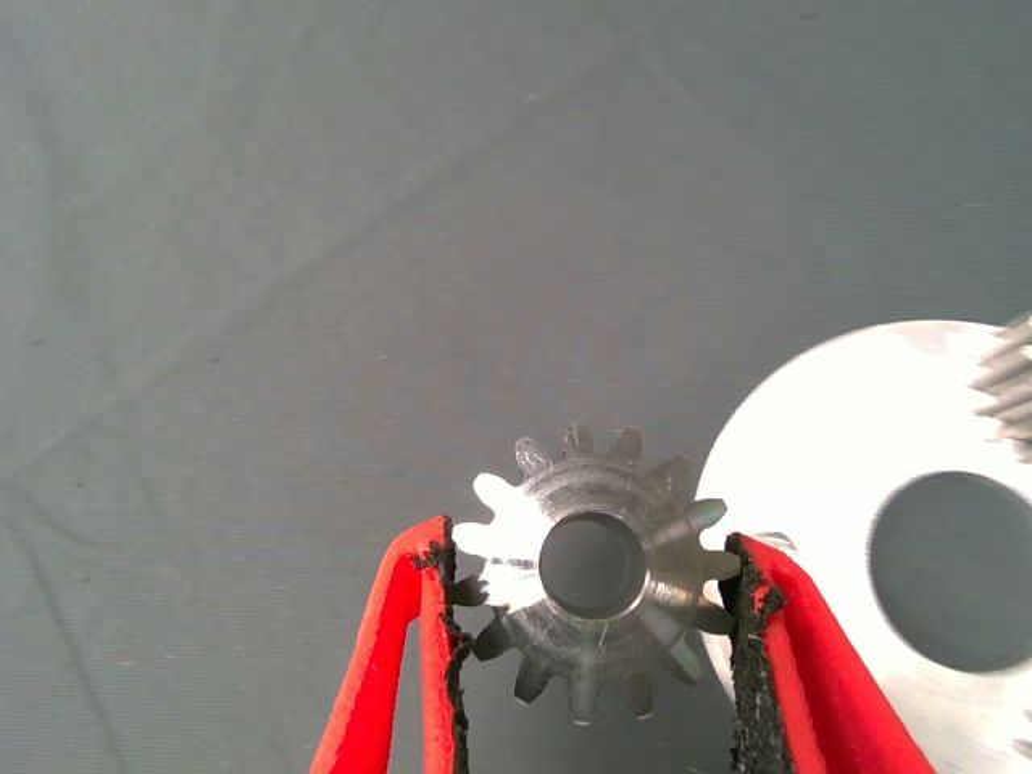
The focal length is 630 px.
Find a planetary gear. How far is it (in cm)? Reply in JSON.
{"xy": [597, 571], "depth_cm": 8.3}
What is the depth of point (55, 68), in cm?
24.4
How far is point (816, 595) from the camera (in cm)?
7.9
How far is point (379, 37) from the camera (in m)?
0.228
